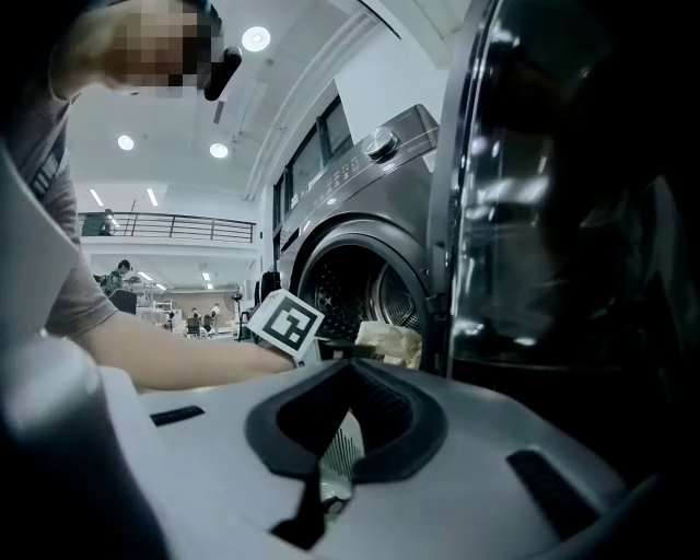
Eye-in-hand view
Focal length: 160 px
### Please tell me the depth of the point at (419, 160) as seen from the camera.
a. 20 cm
b. 12 cm
a

### Please tell me the depth of the point at (201, 266) as seen from the camera.
a. 843 cm
b. 90 cm
c. 190 cm
d. 400 cm
d

### Please tell me the depth of the point at (339, 175) as seen from the camera.
a. 32 cm
b. 47 cm
a

### Please tell me the depth of the point at (267, 269) as seen from the camera.
a. 392 cm
b. 212 cm
a

### Please tell me the depth of the point at (423, 383) as seen from the camera.
a. 14 cm
b. 3 cm
c. 7 cm
c

### Please tell me the depth of the point at (290, 246) as seen from the camera.
a. 48 cm
b. 103 cm
a

### Report the depth value at the point at (211, 186).
a. 202 cm
b. 396 cm
b

